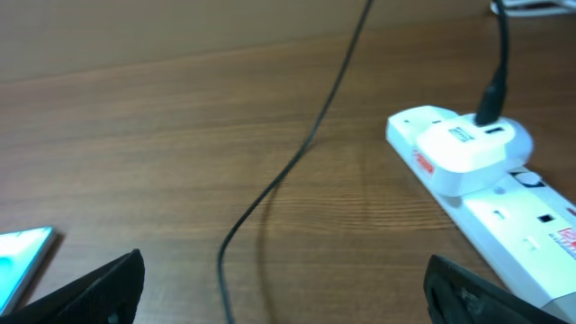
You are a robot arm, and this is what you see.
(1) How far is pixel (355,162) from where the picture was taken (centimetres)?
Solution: 27.1 centimetres
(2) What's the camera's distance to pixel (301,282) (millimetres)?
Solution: 198 millimetres
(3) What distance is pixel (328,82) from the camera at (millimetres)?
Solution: 382 millimetres
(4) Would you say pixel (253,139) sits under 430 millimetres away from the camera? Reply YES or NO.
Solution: YES
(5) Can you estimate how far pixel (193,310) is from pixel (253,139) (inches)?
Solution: 7.0 inches
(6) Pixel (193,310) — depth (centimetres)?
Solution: 19.6 centimetres
